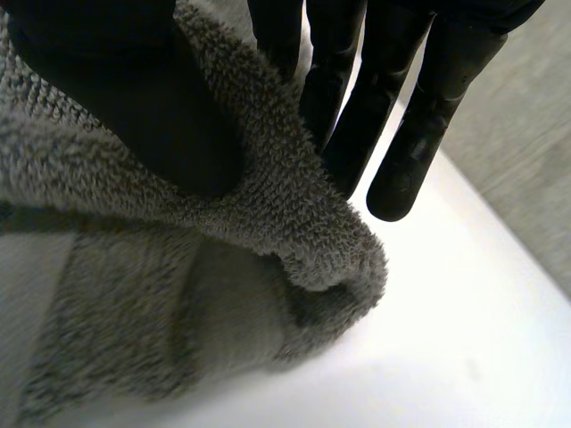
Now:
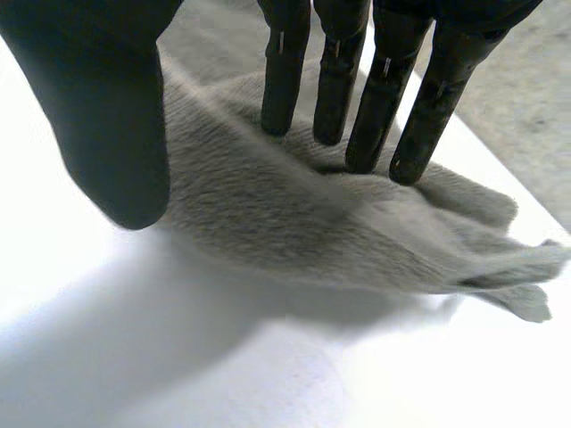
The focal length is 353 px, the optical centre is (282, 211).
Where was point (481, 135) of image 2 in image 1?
[567, 286]
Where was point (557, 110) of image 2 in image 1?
out of view
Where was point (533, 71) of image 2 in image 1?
out of view
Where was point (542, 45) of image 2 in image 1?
out of view
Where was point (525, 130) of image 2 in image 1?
out of view
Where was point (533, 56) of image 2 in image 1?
out of view
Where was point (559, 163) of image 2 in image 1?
out of view
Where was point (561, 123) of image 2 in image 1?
out of view
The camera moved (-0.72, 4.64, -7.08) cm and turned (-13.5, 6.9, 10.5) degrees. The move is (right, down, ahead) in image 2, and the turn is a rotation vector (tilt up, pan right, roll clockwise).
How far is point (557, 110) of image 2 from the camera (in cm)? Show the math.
Same point in image 1: out of view, so can't triangulate
Estimated depth: about 52.1 cm
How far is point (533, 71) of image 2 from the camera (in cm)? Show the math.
Same point in image 1: out of view, so can't triangulate
Estimated depth: about 52.6 cm
